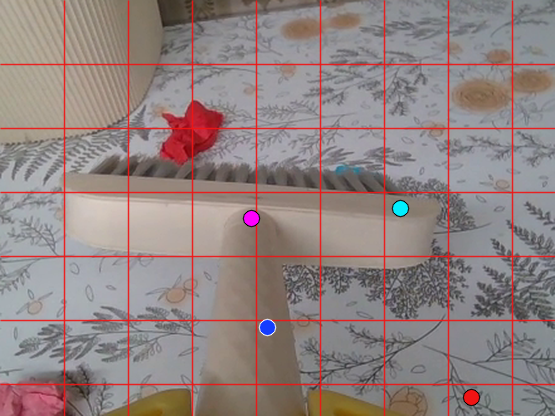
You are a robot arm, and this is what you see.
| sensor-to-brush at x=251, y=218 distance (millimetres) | 178 |
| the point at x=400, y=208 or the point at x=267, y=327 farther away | point at x=400, y=208 |
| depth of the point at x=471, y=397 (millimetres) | 235 |
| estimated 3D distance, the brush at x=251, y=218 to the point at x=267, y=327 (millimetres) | 75 |
